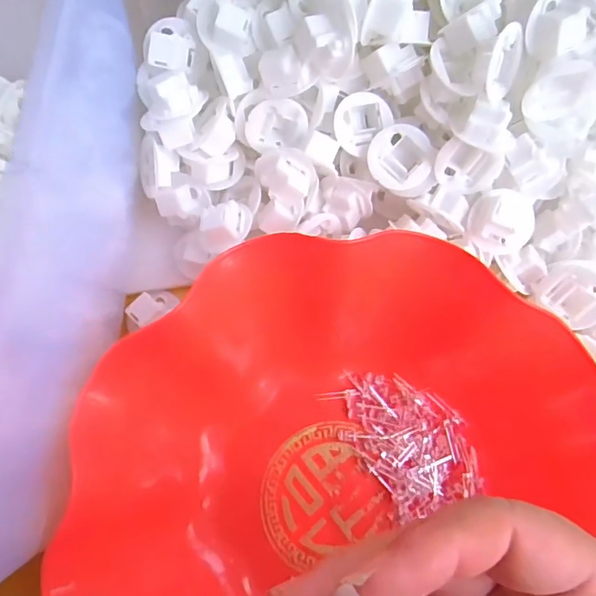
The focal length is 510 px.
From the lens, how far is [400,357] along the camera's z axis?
0.861ft

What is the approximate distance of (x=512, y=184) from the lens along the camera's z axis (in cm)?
26.5

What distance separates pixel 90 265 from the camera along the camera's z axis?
24.5 centimetres

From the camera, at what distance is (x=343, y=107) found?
0.27m

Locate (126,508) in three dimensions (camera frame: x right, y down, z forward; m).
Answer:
(-0.071, 0.088, 0.213)

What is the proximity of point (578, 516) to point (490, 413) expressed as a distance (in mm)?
55

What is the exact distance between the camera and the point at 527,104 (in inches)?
9.95

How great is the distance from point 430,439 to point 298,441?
0.222 feet

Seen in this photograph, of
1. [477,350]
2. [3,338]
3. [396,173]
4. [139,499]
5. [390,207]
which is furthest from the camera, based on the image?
[390,207]

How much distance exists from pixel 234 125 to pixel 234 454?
170 mm

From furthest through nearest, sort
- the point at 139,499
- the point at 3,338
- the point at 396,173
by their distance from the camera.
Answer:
1. the point at 396,173
2. the point at 139,499
3. the point at 3,338

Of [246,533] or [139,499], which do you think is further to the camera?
[246,533]

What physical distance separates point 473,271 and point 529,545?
0.381 feet

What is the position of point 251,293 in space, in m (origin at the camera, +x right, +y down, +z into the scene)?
(-0.021, -0.002, 0.225)

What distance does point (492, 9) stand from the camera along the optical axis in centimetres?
24.6

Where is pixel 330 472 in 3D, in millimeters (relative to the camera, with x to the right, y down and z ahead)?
(17, 88, 260)

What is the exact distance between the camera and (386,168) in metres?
0.27

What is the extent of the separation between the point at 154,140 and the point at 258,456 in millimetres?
172

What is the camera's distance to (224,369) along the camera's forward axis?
24.4cm

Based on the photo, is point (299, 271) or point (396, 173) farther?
point (396, 173)

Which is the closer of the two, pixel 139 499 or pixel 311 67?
pixel 139 499

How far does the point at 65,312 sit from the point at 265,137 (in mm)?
138

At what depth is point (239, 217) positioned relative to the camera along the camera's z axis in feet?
0.91
